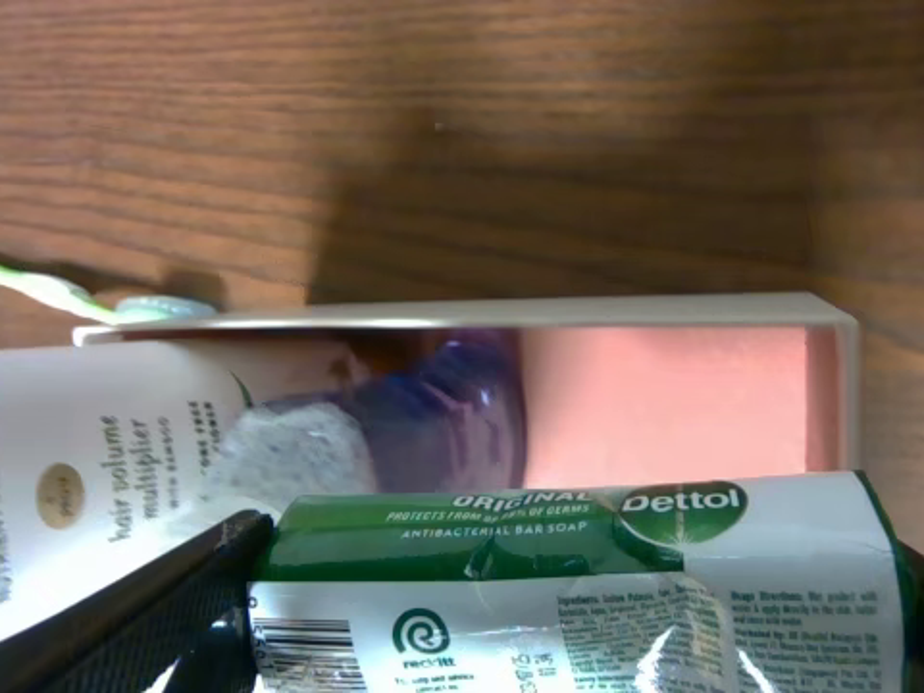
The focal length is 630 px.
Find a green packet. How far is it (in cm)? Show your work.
Position in the image: (715, 586)
Opposite edges: (251, 597), (903, 580)
Apparent size = sqrt((903 - 251)^2 + (597 - 580)^2) = 652 px
Real size: about 7.9 cm
Depth = focal length * real size / apparent size = 630 * 7.9 / 652 = 7.6 cm
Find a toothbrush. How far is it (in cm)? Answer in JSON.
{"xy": [54, 291], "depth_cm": 28.3}
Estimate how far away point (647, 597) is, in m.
0.07
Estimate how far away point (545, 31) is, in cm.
21.0
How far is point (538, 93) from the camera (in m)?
0.21
